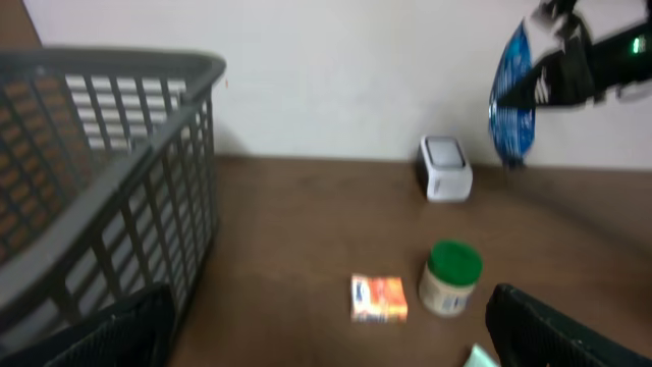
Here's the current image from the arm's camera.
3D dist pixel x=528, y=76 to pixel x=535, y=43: 0.32 m
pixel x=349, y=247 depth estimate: 0.54 m
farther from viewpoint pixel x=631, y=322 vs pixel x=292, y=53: pixel x=292, y=53
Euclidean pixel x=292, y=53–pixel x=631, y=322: 0.69 m
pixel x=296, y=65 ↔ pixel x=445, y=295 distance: 0.49 m
